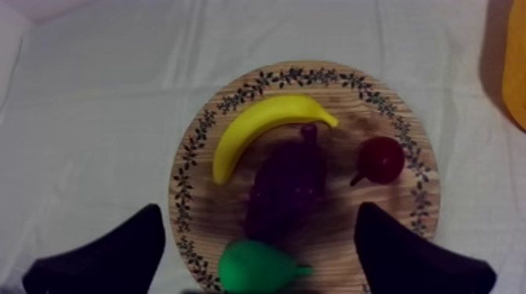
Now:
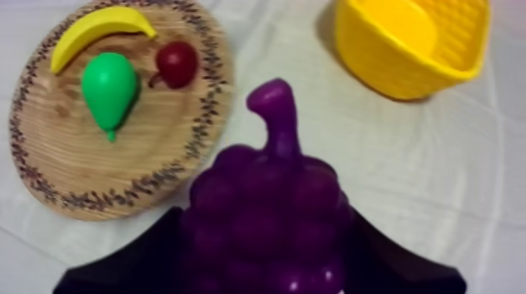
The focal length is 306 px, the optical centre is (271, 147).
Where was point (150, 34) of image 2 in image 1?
[333, 125]
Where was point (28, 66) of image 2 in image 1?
[176, 177]
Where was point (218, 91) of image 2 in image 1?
[425, 180]
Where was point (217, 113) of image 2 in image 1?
[430, 203]
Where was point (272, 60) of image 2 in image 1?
[458, 130]
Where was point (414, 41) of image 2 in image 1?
out of view
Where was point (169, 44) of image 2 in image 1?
[376, 146]
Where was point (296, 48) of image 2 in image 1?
[473, 111]
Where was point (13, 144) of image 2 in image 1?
[194, 270]
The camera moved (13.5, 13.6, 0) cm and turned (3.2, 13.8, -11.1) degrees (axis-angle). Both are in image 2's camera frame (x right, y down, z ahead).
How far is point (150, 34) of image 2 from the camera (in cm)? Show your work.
In image 1: (333, 125)
Lens distortion: too large to triangulate
Estimated depth ≈ 33.1 cm
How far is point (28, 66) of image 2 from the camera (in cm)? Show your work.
In image 1: (176, 177)
Lens distortion: too large to triangulate
Estimated depth ≈ 31.4 cm
